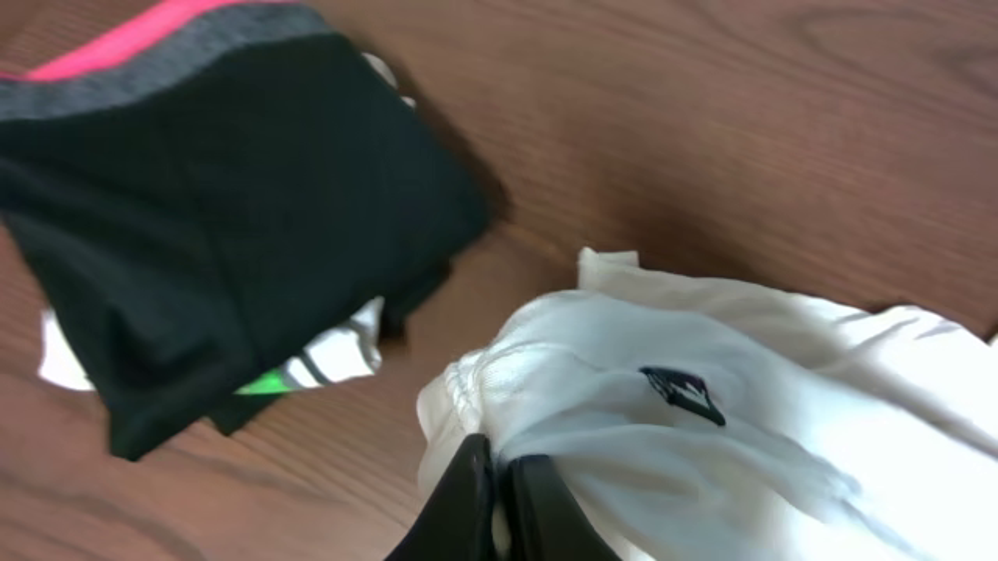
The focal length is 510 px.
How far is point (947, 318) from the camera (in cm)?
30.2
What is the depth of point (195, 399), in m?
0.21
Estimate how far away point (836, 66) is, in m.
0.37
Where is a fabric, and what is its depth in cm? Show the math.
Pixel: (237, 195)
Edge pixels: (39, 283), (411, 111)
Span in the image = √((411 - 39)² + (283 - 111)²) = 410 px
Actual span ≈ 19.7 cm
Distance = focal length · actual span / span in the image = 510 · 19.7 / 410 = 24.5 cm
